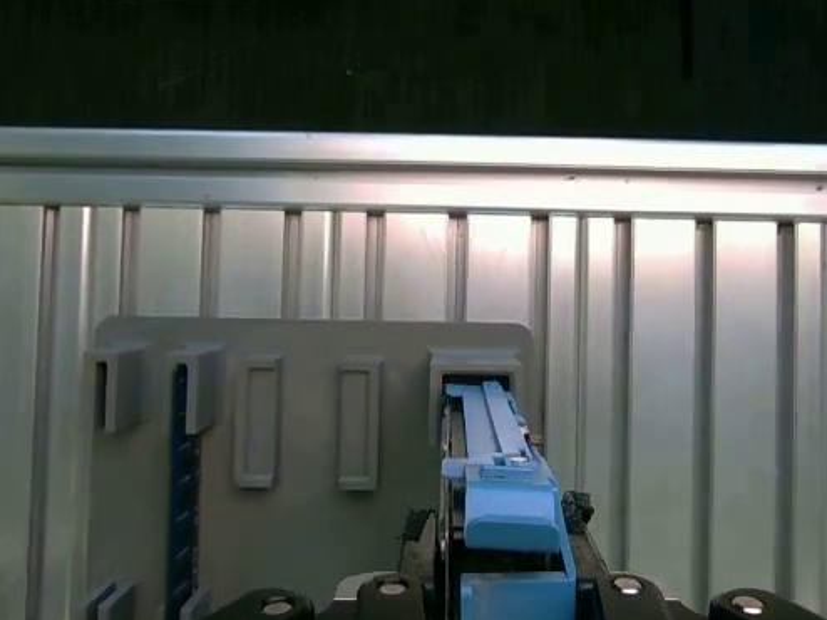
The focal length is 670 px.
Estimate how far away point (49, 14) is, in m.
1.14
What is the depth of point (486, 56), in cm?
113.9
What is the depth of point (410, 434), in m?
0.31
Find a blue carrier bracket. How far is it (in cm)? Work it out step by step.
Location: (511, 610)
Edges: (464, 523), (561, 512)
Size in pixels = sqrt((561 - 464)**2 + (523 - 512)**2) = 98 px
Physical size ~ 1.9 cm
Distance = focal length * physical size / size in pixels = 670 * 1.9 / 98 = 13.0 cm
